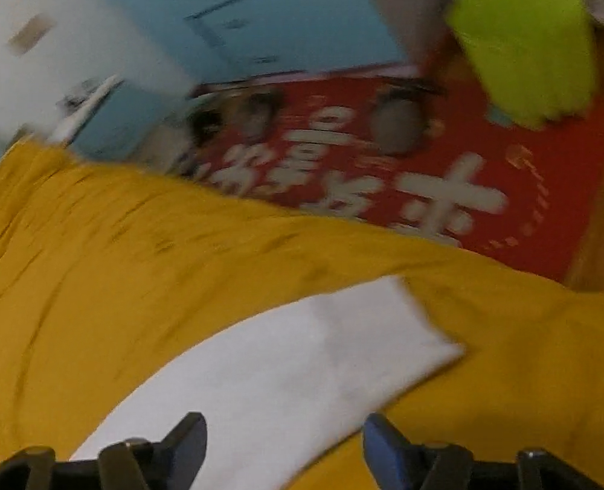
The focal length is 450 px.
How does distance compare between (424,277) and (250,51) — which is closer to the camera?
(424,277)

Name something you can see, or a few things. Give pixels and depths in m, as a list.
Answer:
- red printed mat (411,163): 1.118 m
- white T-shirt (290,375): 0.240 m
- lime-green bin (526,43): 0.765 m
- bedspread (79,284): 0.527 m

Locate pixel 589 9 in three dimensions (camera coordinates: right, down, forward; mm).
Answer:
(776, -680, 931)

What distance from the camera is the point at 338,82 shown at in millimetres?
1523

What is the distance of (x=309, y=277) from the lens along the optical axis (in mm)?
322

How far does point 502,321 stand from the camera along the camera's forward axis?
8.97 inches

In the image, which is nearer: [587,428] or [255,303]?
[587,428]

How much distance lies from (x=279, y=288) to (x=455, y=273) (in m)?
0.123

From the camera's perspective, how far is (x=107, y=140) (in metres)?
1.471

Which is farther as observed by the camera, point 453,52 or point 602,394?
point 453,52

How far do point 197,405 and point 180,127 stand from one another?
1666 mm

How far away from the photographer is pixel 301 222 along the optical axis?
0.398 meters

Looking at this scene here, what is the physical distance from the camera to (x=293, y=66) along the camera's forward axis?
1.539m

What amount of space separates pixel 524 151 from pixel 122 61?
1.656 meters

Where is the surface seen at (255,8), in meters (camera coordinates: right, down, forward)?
(-0.139, -0.761, 1.300)

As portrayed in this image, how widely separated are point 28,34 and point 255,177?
1195 mm

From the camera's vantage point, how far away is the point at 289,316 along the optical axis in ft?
0.896

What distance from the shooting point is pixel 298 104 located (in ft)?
5.197
